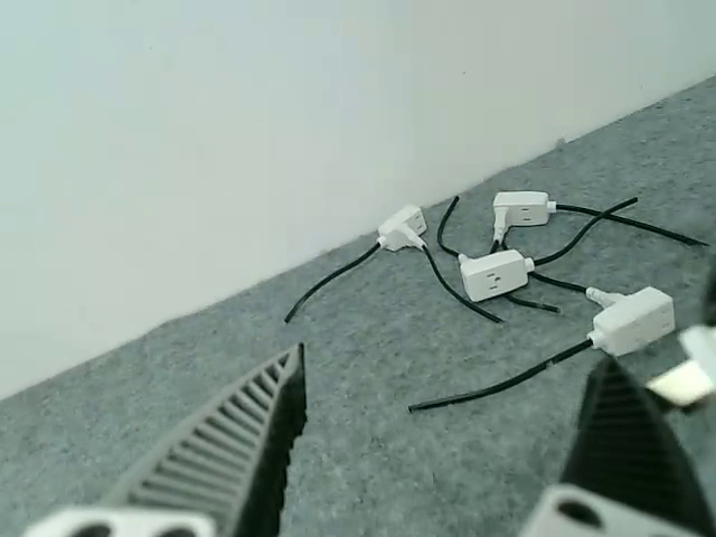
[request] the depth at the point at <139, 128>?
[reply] ~45.1 centimeters
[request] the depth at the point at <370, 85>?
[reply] ~51.0 centimeters
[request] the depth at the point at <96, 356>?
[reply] ~52.3 centimeters
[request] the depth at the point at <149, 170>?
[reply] ~46.9 centimeters
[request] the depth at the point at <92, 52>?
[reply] ~41.6 centimeters
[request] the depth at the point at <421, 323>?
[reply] ~41.8 centimeters
